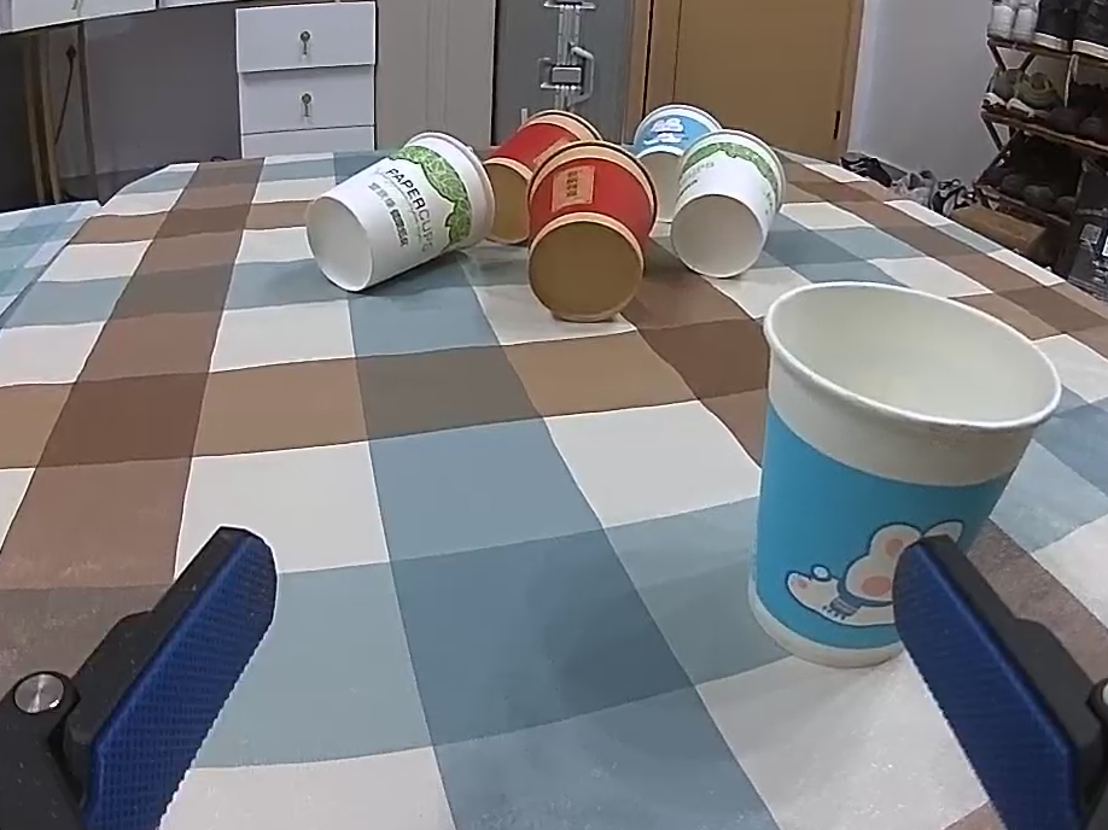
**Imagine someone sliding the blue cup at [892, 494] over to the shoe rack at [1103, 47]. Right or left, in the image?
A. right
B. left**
A

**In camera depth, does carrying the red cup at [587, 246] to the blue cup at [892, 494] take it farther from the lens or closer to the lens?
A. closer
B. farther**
A

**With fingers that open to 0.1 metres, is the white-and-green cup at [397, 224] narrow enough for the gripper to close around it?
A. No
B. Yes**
B

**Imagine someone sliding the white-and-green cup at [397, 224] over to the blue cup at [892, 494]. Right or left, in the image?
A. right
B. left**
A

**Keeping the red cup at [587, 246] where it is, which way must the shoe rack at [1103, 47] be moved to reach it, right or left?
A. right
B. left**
B

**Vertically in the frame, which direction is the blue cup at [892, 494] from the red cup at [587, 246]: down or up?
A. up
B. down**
B

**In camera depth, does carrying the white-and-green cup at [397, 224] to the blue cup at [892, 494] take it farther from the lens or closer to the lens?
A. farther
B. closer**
B

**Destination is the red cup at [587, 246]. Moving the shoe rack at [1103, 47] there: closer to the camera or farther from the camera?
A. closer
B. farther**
A

